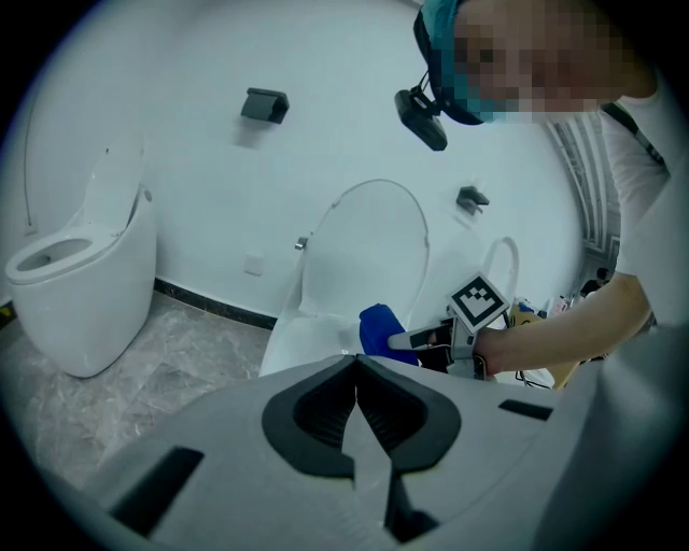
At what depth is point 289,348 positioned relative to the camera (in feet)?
0.867

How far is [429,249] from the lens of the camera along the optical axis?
1.528 ft

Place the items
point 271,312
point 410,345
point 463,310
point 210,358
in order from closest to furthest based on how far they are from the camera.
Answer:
point 463,310 → point 410,345 → point 210,358 → point 271,312

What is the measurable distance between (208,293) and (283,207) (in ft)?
1.968

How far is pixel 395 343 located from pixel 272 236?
2.153ft

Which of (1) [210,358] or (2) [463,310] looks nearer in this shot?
(2) [463,310]

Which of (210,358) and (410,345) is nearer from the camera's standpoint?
(410,345)

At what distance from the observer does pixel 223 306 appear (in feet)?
2.389

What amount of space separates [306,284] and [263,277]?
1.406 ft

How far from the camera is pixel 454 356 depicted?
0.183 metres

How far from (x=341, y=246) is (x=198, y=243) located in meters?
0.734

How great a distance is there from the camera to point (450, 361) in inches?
7.80

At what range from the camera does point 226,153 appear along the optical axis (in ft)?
1.685

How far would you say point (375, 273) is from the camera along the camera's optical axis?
44.8 cm

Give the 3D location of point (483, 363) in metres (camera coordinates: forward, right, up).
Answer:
(0.167, 0.183, -0.118)

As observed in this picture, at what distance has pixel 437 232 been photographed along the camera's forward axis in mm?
808

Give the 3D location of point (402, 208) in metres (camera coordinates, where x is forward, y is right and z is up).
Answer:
(0.437, 0.155, 0.196)
